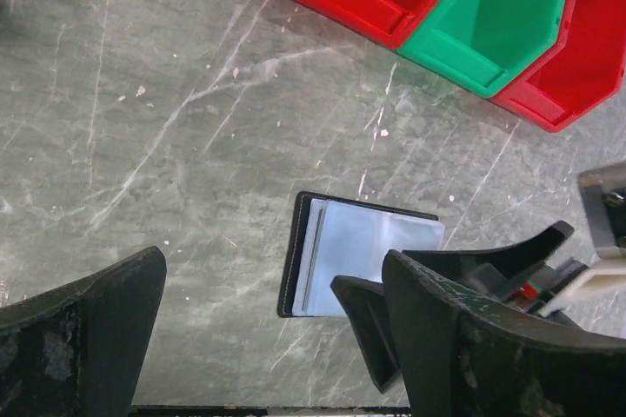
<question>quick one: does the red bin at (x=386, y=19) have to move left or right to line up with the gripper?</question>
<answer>left</answer>
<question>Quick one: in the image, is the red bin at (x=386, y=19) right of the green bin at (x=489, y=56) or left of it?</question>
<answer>left</answer>
